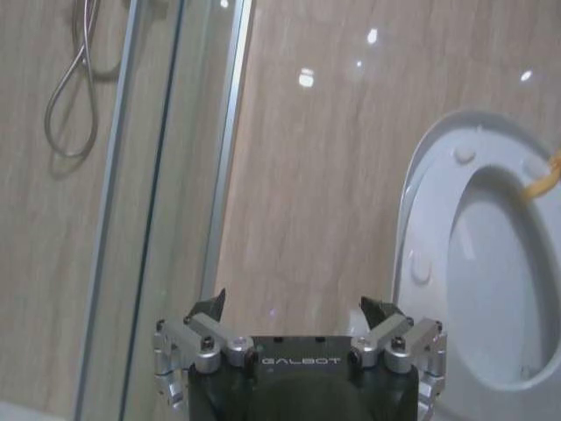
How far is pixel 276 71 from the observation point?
0.866 m

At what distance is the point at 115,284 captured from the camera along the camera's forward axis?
397 mm

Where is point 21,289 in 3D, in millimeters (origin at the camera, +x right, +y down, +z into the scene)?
(-786, 172, 855)

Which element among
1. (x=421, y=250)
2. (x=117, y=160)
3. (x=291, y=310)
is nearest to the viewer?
(x=117, y=160)

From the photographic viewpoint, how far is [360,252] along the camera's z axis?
0.846 m

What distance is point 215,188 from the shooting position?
829 millimetres

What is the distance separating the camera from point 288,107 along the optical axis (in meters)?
0.863

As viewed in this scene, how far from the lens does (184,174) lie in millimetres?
608

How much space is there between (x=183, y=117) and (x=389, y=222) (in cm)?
61.2

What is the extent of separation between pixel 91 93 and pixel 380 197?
3.056ft

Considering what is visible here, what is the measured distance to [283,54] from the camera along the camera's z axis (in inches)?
34.05

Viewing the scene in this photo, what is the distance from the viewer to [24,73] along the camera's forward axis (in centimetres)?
90.1

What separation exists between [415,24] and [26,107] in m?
1.222

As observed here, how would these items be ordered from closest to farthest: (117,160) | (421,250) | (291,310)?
(117,160) < (421,250) < (291,310)

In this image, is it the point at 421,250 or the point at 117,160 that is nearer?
the point at 117,160

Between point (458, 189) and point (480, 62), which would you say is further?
point (480, 62)

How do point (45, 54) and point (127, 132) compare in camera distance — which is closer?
point (127, 132)

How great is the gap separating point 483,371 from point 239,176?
0.678 m

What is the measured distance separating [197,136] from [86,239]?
0.490 m

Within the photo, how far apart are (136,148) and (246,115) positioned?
0.497 m

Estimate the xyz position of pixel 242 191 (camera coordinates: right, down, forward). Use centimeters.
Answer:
(-12.0, -5.1, 86.0)

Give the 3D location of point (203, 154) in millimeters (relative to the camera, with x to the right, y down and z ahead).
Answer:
(-202, -115, 735)

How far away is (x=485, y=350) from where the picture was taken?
0.528m
